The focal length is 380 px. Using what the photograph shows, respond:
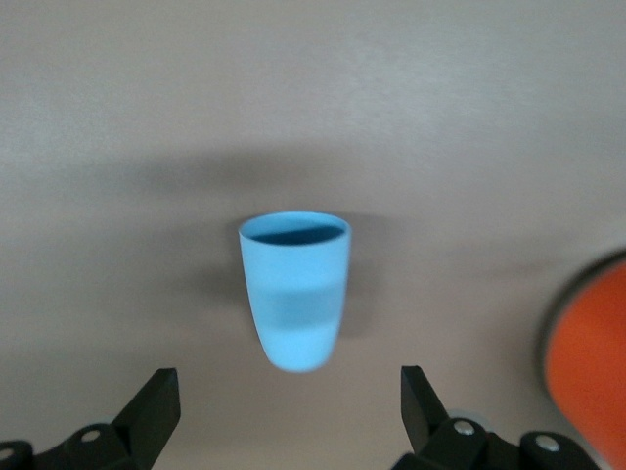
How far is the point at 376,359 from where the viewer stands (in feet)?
0.98

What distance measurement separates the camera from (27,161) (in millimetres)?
260

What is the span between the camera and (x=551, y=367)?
295 mm

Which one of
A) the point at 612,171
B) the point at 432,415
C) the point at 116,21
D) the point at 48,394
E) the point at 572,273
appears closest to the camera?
the point at 432,415

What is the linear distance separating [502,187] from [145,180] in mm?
249

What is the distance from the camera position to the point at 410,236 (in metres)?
0.27

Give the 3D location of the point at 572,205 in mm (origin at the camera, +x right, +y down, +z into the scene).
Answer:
(181, -22, 264)

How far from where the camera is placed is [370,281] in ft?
0.93

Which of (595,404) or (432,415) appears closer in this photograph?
(432,415)

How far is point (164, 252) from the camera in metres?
0.28

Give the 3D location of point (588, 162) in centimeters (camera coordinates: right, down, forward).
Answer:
(18.6, -5.1, 25.6)

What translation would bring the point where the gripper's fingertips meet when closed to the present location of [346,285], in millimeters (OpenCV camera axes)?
(34, -23, 120)

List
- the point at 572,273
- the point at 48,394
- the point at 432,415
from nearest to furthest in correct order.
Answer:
the point at 432,415 < the point at 572,273 < the point at 48,394

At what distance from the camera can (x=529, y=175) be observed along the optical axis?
10.21 inches

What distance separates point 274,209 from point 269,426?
0.609 ft

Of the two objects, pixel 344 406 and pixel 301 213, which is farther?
pixel 344 406

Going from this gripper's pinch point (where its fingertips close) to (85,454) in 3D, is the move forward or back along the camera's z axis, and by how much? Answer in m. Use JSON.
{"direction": "back", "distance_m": 0.067}

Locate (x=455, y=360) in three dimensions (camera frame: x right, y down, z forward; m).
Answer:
(0.111, 0.099, 0.299)

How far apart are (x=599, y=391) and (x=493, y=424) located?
3.70 inches

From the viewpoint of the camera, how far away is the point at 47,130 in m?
0.26

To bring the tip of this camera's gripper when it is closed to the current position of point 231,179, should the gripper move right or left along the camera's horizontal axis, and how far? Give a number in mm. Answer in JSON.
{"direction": "left", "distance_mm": 48}

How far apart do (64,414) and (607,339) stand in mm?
423

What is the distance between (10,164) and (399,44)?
27.7 centimetres

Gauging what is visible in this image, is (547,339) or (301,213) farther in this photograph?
(547,339)

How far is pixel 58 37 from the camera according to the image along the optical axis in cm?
24.0

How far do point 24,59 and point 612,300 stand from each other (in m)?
0.43

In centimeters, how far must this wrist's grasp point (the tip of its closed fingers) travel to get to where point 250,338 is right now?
13.8
